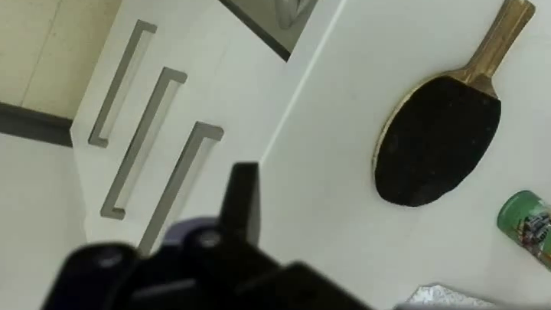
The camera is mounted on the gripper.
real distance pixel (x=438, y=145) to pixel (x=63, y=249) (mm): 668
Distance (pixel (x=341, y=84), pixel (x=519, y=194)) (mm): 350
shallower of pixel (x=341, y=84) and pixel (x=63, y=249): pixel (x=341, y=84)
